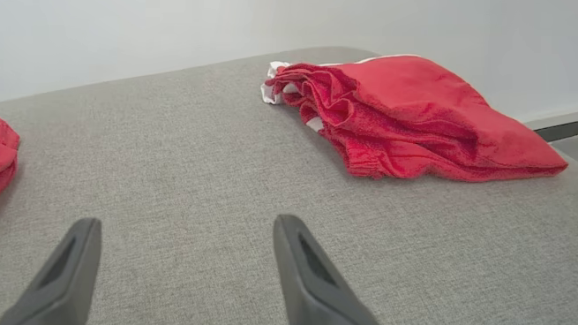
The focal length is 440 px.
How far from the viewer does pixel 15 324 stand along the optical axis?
0.07 meters

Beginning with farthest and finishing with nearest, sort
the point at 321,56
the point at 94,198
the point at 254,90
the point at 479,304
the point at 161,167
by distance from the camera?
the point at 321,56, the point at 254,90, the point at 161,167, the point at 94,198, the point at 479,304

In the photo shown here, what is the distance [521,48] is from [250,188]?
29.70 inches

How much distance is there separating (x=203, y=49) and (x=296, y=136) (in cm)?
38.8

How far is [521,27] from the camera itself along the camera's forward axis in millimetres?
845

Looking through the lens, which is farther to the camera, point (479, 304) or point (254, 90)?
point (254, 90)

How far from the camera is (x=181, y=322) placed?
196 millimetres

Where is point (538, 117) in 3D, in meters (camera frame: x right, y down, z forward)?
(0.479, -0.084, 0.952)

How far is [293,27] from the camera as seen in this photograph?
2.305 ft

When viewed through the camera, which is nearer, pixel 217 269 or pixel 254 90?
pixel 217 269

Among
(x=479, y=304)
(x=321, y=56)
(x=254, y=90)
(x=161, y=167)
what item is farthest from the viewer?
(x=321, y=56)

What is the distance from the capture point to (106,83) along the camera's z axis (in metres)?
0.46

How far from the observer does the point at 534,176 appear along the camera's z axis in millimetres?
310

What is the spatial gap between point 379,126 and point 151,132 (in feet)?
0.57

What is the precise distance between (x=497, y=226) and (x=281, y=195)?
4.86 inches

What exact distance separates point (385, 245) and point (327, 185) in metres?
0.06

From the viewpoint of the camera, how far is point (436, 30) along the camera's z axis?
0.79 metres

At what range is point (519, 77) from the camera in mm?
892

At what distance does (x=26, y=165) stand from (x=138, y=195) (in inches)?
4.07

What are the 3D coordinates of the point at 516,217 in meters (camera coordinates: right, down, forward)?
(0.130, 0.033, 0.275)

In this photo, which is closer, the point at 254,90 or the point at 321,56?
the point at 254,90

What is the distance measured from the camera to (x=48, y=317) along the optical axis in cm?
6.8

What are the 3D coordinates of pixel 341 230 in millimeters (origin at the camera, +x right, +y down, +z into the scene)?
(29, 39, 254)
